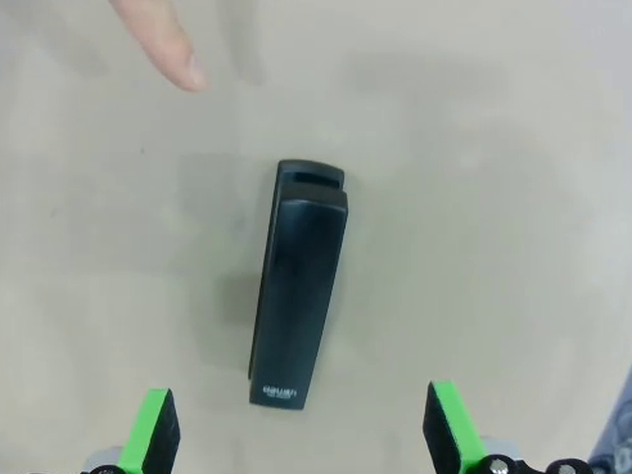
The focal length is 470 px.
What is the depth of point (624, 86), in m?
0.212
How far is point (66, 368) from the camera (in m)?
0.253
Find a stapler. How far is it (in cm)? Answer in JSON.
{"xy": [298, 287], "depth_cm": 18.9}
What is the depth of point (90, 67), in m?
0.206
